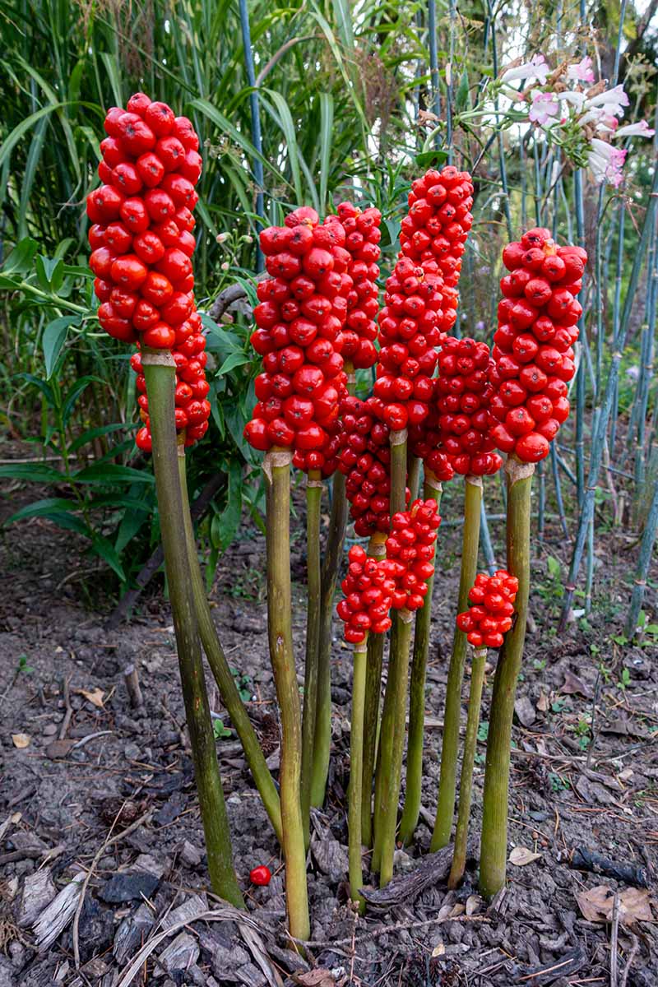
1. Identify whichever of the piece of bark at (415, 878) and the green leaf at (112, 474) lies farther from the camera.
Probably the green leaf.
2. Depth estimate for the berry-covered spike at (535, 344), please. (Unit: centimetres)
Maybe 39.1 cm.
